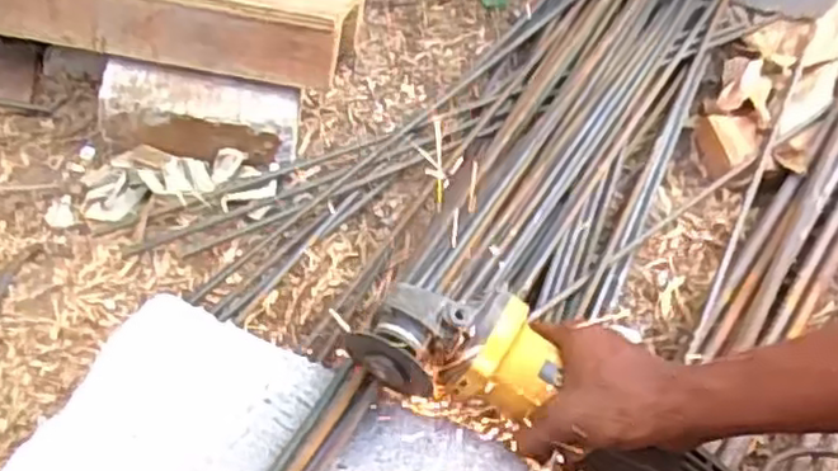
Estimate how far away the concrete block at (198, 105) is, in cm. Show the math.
Edge pixels: (98, 103), (298, 124)
Actual size ≈ 20.8 cm
Size in pixels = sqrt((298 - 98)^2 + (124 - 103)^2) = 201 px
Focal length ≈ 850 px
Depth = focal length * actual size / size in pixels = 850 * 20.8 / 201 = 88.0 cm
